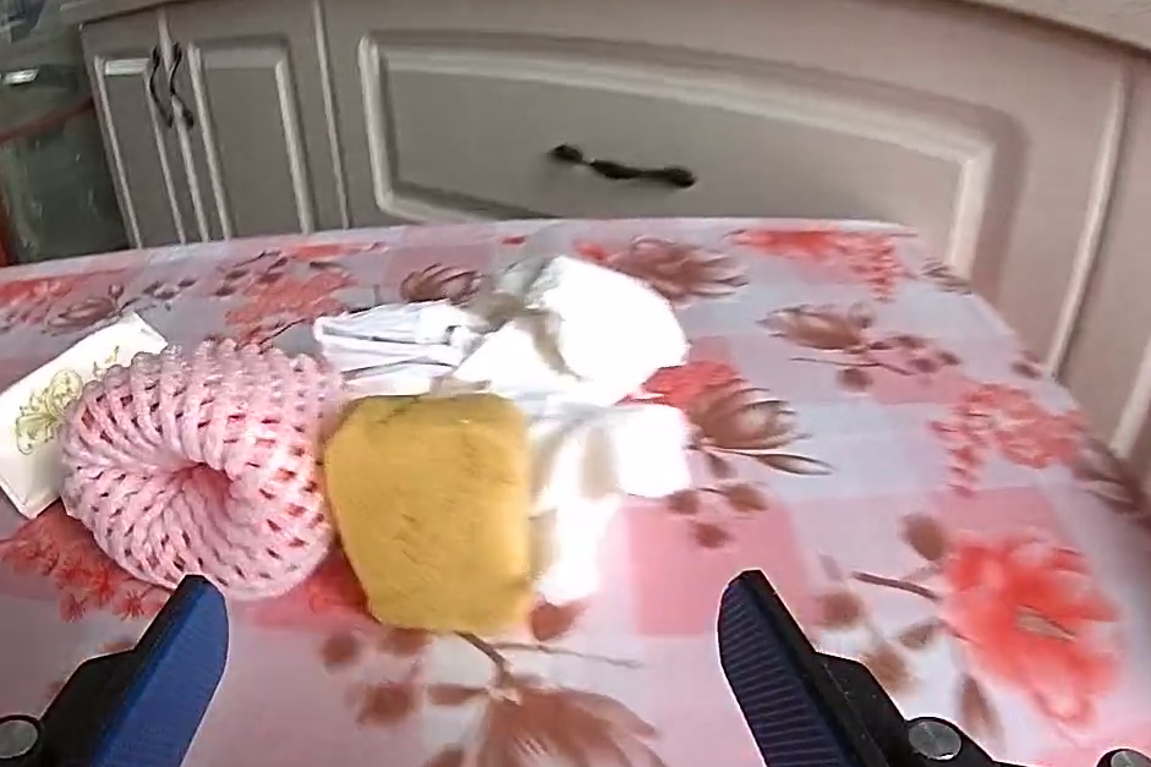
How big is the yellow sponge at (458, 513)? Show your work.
Real size ≈ 5.1 cm
Edge pixels: (334, 519), (527, 511)
Size in the image = √((527 − 334)² + (519 − 511)²) = 193 px
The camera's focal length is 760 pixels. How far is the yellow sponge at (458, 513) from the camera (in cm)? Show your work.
Distance = focal length × real size / size in the image = 760 × 5.1 / 193 = 20.1 cm
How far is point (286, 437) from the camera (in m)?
0.192
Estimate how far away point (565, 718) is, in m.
0.186
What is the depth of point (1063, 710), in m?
0.157
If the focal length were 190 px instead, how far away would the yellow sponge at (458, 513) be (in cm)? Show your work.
Distance = focal length × real size / size in the image = 190 × 5.1 / 193 = 5.0 cm
